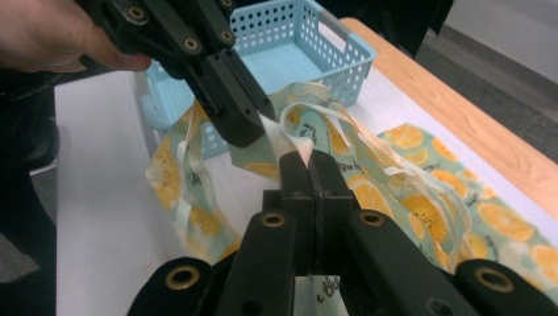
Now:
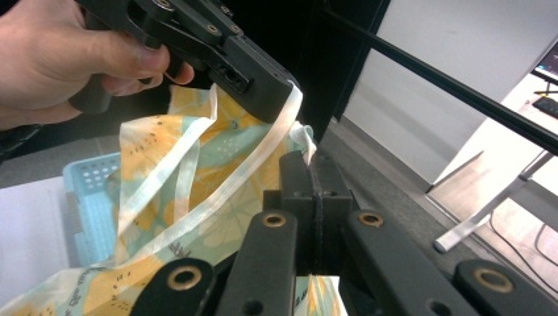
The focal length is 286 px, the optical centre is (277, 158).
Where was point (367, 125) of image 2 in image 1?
[479, 31]
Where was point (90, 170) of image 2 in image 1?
hidden
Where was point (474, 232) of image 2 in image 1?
out of view
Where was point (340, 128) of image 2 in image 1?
[439, 41]
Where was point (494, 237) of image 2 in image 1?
out of view
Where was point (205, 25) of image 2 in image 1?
moved
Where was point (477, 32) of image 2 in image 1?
out of view
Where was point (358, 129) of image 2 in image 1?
[465, 39]
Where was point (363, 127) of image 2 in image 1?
[473, 34]
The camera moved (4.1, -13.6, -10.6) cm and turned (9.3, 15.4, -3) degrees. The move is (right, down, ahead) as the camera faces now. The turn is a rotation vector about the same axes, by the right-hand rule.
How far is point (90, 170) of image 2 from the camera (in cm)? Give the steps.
Match in image 1: hidden, so can't triangulate
Estimated depth ≈ 50.0 cm
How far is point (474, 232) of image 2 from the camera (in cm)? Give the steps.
Match in image 1: out of view, so can't triangulate
Estimated depth ≈ 153.0 cm
